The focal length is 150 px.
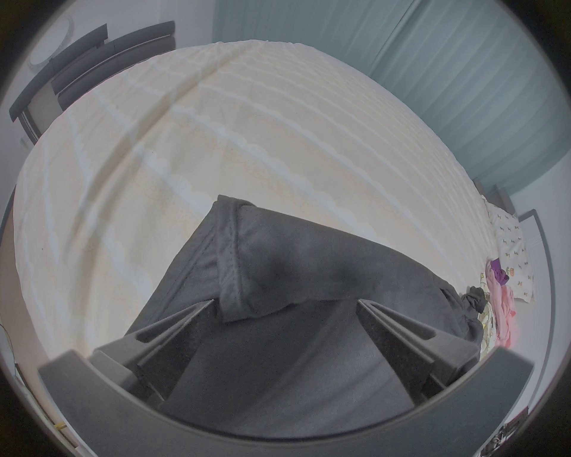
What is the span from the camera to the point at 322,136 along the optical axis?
0.620 ft

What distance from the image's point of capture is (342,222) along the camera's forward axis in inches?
5.72

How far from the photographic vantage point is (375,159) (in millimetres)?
208

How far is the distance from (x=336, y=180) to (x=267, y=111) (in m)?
0.136

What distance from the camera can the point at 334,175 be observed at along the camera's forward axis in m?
0.166

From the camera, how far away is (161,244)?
97 mm

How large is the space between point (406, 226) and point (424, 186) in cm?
15.7

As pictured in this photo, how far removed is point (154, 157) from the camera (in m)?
0.117

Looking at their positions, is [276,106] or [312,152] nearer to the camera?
[312,152]

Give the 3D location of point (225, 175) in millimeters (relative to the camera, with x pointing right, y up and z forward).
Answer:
(-53, 48, 130)

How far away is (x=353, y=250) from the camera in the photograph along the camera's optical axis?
12.9 centimetres

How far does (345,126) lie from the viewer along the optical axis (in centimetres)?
22.1

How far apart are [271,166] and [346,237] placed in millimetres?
99

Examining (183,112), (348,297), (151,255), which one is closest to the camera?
(151,255)

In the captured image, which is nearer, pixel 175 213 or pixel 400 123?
pixel 175 213

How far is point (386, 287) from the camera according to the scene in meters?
0.130

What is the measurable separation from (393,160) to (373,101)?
303mm

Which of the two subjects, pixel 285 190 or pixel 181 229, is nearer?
pixel 181 229

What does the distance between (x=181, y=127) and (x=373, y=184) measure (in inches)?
9.64

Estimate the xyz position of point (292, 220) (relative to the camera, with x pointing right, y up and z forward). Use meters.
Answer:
(0.007, 0.007, 0.126)

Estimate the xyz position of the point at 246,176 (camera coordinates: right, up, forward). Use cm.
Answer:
(-3.5, 4.8, 13.5)

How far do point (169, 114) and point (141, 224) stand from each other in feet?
0.501

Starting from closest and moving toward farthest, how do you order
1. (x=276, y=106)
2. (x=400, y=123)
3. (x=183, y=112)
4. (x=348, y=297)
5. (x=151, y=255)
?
(x=151, y=255)
(x=348, y=297)
(x=183, y=112)
(x=276, y=106)
(x=400, y=123)
